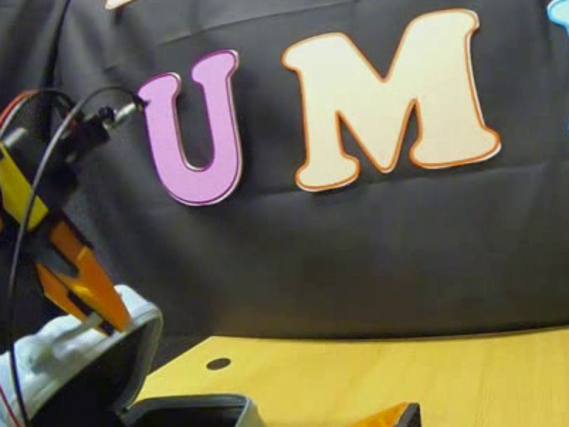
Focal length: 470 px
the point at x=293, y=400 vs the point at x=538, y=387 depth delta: 19.8 cm.
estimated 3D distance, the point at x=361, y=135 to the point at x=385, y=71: 13.4 cm.
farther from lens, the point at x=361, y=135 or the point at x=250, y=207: The point at x=250, y=207.
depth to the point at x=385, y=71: 74.9 cm.
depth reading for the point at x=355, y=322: 84.8 cm.
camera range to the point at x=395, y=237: 76.6 cm.
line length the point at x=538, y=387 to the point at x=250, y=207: 62.7 cm.
